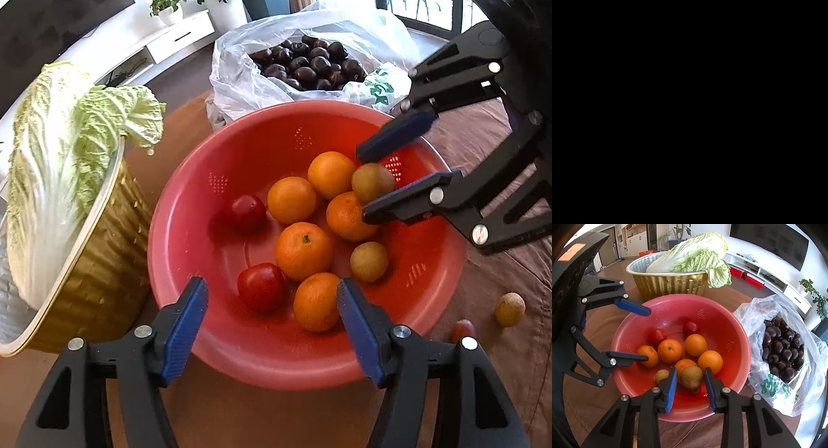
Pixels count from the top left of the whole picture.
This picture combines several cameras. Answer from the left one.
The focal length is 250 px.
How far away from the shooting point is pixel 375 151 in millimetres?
141

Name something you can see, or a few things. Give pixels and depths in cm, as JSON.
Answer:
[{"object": "orange", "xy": [315, 301], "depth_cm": 12.9}, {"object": "red bowl", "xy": [183, 218], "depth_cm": 16.5}]

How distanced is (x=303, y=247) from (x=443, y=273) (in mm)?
83

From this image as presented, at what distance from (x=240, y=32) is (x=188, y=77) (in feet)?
5.343

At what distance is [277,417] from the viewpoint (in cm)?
12.5

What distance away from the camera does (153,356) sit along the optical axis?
6.4 cm

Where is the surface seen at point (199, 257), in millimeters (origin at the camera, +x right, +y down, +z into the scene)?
(-53, 23, 166)

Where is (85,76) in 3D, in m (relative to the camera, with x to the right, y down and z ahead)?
(-0.158, -0.122, 0.132)

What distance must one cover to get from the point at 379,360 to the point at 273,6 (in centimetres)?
235.8

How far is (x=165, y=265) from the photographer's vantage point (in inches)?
5.42

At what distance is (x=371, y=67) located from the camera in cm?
25.2

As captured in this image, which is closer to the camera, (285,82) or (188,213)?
(188,213)

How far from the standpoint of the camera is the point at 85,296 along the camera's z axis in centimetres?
12.3

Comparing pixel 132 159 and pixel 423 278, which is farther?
pixel 132 159

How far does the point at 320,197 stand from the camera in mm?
187

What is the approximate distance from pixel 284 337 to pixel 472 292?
13.9 centimetres

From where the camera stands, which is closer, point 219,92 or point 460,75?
point 460,75

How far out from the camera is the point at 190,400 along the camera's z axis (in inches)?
5.50
